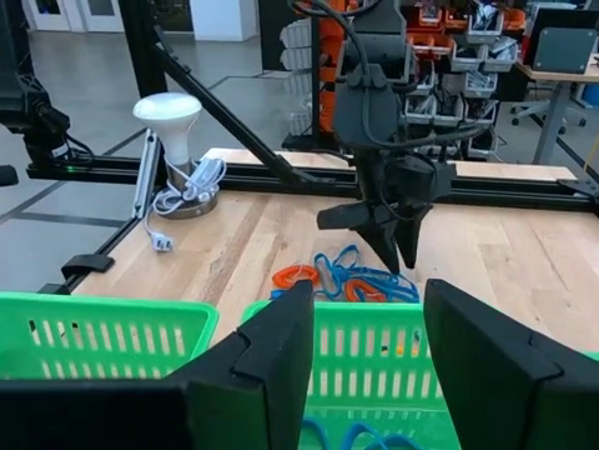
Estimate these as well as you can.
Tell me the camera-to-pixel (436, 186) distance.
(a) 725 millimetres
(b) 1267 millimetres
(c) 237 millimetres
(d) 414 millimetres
d
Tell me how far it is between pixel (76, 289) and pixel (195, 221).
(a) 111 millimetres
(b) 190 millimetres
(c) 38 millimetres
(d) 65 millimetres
b
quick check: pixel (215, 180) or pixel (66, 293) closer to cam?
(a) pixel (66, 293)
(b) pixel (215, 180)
a
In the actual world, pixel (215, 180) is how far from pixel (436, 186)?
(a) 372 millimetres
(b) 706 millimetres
a
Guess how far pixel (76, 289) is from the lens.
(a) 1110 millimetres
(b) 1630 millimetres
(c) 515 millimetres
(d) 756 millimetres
c
